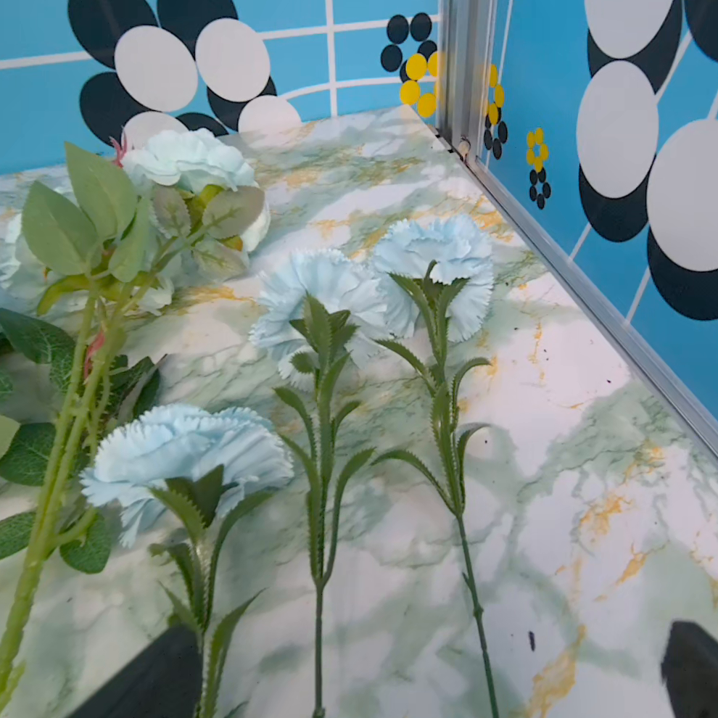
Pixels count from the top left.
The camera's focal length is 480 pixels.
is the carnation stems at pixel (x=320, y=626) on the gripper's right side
no
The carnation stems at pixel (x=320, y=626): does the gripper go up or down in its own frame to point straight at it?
Move down.
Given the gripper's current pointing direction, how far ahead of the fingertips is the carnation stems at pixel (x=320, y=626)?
Estimated 64 millimetres.
